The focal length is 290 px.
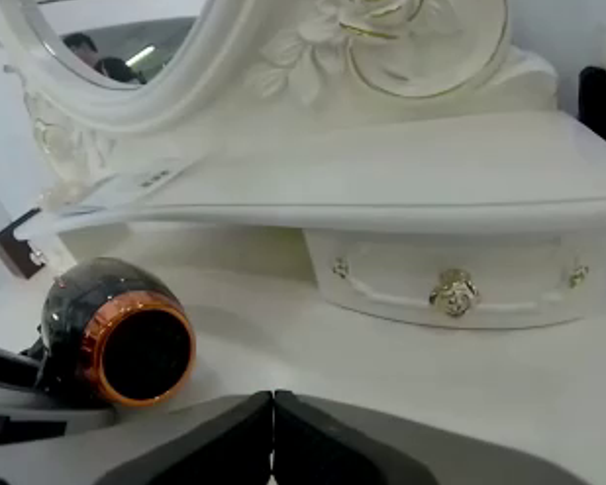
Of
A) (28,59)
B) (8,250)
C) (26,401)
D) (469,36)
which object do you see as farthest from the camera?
(8,250)

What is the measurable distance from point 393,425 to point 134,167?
0.38 meters

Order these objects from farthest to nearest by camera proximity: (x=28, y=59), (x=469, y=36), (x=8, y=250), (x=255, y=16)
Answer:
(x=8, y=250), (x=28, y=59), (x=255, y=16), (x=469, y=36)

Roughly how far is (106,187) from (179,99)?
139mm

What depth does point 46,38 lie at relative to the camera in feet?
0.95

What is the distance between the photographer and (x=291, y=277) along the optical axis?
0.787ft

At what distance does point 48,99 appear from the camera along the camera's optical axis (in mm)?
316

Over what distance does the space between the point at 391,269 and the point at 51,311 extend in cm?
18.7

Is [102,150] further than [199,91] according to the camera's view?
Yes

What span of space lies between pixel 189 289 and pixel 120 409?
0.12 m

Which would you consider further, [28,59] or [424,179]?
[28,59]

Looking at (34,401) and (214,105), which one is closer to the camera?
(34,401)

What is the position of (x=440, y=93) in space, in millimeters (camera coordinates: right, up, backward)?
(98, 105, -189)

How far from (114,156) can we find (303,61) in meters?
0.30

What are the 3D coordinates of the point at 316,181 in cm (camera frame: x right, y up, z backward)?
(0.8, 3.5, -16.9)

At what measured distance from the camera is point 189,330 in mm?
143

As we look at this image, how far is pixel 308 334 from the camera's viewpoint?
190 millimetres

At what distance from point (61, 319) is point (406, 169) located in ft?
0.65

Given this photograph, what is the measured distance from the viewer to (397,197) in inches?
5.29

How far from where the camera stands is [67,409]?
11.8 cm

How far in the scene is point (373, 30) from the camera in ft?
0.57

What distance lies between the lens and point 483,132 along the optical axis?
0.16m

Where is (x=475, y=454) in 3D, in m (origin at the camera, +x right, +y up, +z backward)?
(0.047, -0.055, -0.063)
